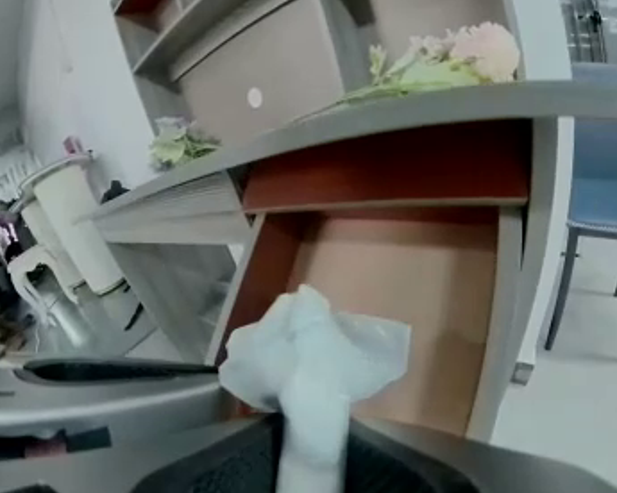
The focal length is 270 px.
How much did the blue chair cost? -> The photo can't show the chair's price, so I can't tell.
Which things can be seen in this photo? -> Open drawer, desk, flowers, blue chair, shelves, crumpled white item, gripper
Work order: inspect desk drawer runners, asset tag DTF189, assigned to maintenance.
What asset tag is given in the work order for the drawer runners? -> DTF189
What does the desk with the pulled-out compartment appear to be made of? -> Wood or wood-like board
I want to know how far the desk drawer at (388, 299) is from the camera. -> 20.5cm.
